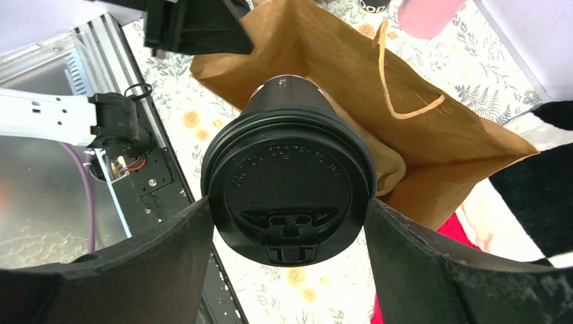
(1) Which is closer: the spot at (337,30), the spot at (63,25)?
Solution: The spot at (337,30)
(2) What depth would a depth sensor at the camera report for the spot at (88,116)?
Solution: Approximately 41.9 cm
(3) What distance separates the spot at (271,230) from the camera?
Solution: Approximately 14.5 cm
(4) Give an estimate of the distance between the spot at (271,230) and the spot at (255,120).
Solution: Approximately 5.4 cm
(5) The spot at (249,289) or the spot at (255,120): which one is nearer the camera?
Solution: The spot at (255,120)
(6) how far is the spot at (552,50) from the spot at (249,289) in real life
Solution: Approximately 72.1 cm
(7) Tell me the distance from the camera to the spot at (552,50).
Solution: Approximately 54.9 cm
(8) How distant is the spot at (337,30) from the spot at (88,116)?
Solution: Approximately 36.2 cm
